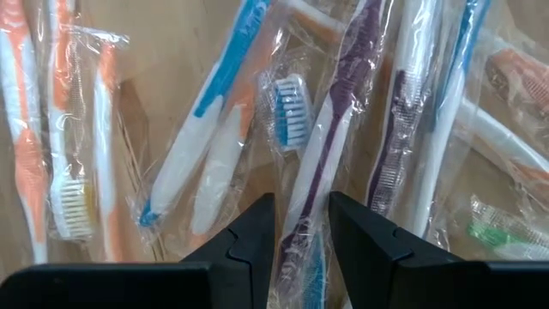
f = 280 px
What is the depth value of point (259, 166)? I need it in centimetres. No need to be exact.
12 cm
quick check: point (491, 189) or point (105, 206) closer to cam?
point (491, 189)
Give me the direct distance from the purple-handled toothbrush at (330, 147) to the blue-and-white toothbrush at (202, 136). I need it in centimetres. No need to be exact.
5 cm
how much further back is the purple-handled toothbrush at (330, 147) compared to point (367, 283)
I need it in centimetres. No need to be exact.
3 cm
What's the depth to the blue-and-white toothbrush at (202, 136)? I need it in centimetres. No need to be exact.
11 cm
Let me know the depth of point (284, 288). I need it in centimetres. No need to be exact.
11 cm
Quick one: depth of point (262, 27)? I need it in centimetres. No need to be exact.
11 cm
How far from the camera would you say point (338, 57) is? I need it in centimetres. No need to be exact.
10 cm
